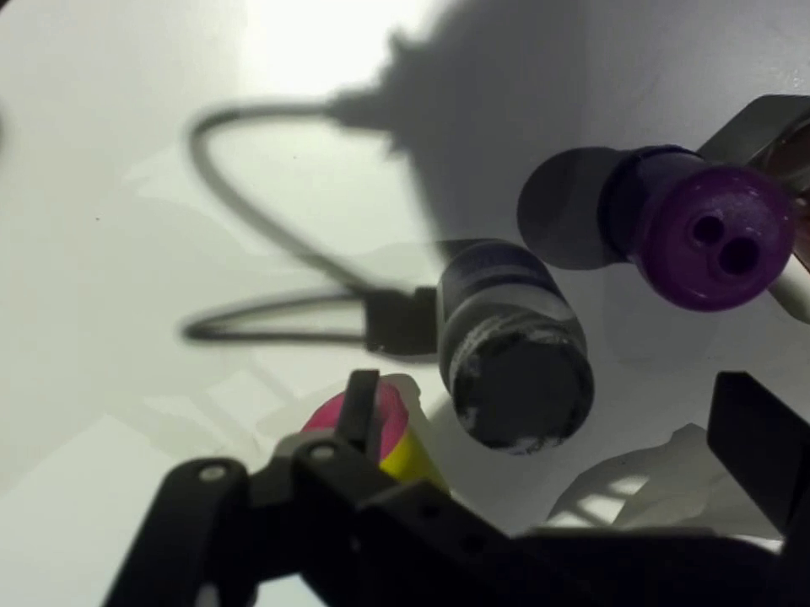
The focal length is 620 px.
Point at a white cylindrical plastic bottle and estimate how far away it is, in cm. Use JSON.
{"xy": [515, 348], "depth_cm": 16.6}
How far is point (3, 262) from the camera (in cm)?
24.5
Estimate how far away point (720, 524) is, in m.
0.268
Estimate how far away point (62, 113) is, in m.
0.226
